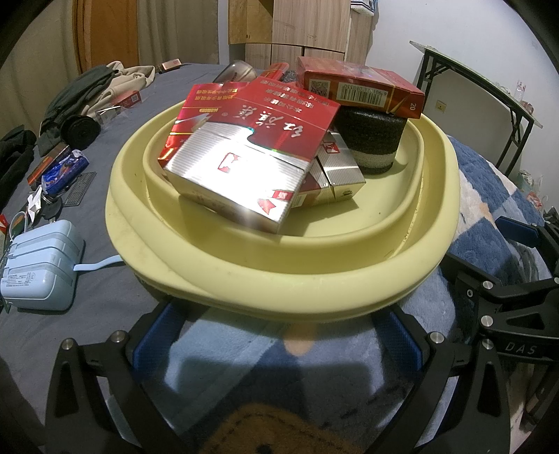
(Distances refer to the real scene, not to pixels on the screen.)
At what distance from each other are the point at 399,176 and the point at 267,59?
2.004 meters

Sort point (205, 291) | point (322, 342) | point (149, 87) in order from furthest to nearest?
point (149, 87), point (322, 342), point (205, 291)

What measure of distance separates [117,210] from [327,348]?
0.120 metres

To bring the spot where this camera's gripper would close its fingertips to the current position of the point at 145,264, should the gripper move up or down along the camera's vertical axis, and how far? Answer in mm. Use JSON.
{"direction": "up", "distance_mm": 22}

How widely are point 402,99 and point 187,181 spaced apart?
136 mm

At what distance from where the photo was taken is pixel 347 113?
0.111 m

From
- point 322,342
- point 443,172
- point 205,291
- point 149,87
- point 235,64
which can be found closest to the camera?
point 205,291

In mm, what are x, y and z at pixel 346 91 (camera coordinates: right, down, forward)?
(41, -81, 99)

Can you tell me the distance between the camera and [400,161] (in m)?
0.146

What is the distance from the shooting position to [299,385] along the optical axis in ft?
0.255

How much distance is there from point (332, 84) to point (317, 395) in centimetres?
15.9

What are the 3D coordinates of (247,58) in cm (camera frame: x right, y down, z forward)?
(-26.4, -166.8, 154.7)

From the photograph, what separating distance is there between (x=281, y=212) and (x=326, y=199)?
0.053 metres

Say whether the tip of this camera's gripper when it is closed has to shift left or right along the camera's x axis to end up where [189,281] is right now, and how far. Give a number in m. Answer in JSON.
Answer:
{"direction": "left", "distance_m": 0.029}

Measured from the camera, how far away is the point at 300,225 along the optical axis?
0.368 feet

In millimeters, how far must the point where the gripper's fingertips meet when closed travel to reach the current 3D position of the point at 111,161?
200

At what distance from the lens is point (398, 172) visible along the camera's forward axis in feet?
0.459

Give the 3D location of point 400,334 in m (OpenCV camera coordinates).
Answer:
(0.054, 0.045, 0.073)

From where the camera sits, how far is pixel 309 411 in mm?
70

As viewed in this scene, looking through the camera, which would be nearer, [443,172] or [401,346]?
[401,346]

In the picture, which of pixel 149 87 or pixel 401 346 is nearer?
pixel 401 346

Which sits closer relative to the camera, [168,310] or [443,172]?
[168,310]

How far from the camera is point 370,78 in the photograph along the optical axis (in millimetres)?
95

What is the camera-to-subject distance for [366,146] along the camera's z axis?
4.87 inches

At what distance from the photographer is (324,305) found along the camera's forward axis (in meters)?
0.060

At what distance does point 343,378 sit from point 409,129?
0.678 ft

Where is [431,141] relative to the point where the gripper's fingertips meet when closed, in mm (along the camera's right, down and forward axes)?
(143, -117, 12)
